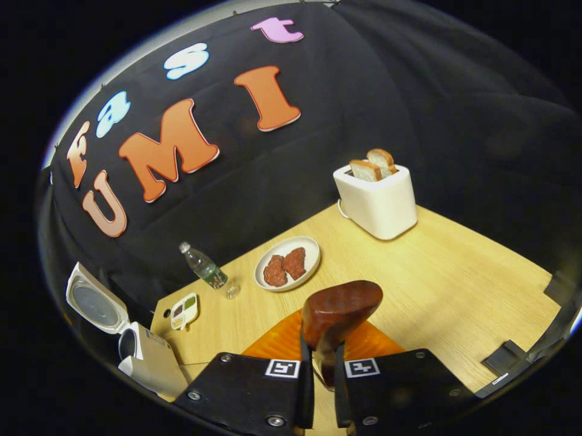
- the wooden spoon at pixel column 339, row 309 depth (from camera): 2.6 inches
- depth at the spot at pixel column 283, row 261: 21.4 inches
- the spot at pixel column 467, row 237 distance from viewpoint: 11.1 inches
